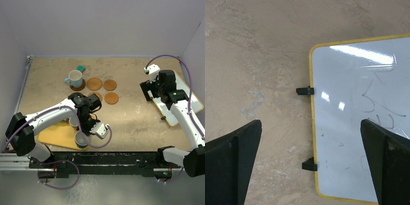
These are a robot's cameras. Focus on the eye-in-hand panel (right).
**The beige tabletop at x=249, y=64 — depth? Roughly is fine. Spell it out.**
twelve inches

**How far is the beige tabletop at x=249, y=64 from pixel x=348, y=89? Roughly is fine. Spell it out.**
seven inches

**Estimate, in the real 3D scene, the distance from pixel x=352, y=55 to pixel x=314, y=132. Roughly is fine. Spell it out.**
six inches

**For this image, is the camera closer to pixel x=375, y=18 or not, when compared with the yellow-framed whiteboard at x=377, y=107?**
no

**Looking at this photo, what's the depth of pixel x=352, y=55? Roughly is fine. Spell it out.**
eleven inches

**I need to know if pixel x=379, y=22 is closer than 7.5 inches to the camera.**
no

